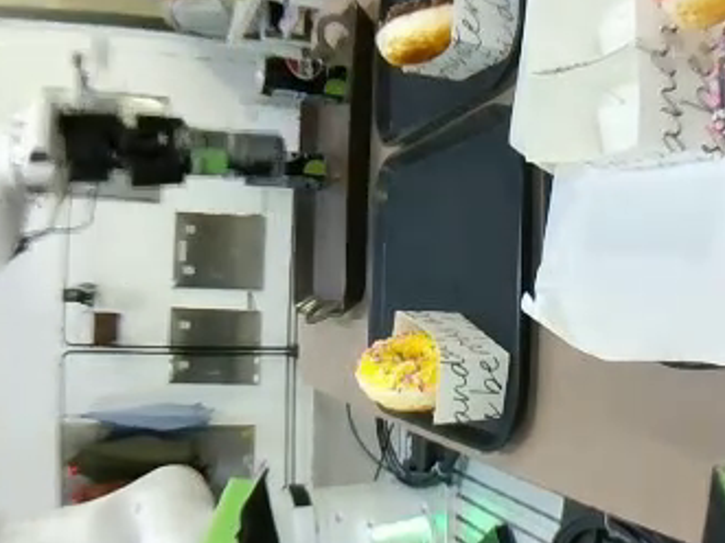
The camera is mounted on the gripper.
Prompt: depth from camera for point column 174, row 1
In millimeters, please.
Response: 3349 millimeters.

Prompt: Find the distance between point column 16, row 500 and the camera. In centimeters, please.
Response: 412.9 centimeters.

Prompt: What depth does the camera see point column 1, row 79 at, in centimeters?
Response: 406.5 centimeters.

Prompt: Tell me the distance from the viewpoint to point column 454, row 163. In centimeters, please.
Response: 68.1 centimeters.

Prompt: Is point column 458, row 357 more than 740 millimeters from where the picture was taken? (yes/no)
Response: No.

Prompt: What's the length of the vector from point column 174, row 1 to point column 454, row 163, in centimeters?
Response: 303.6 centimeters.

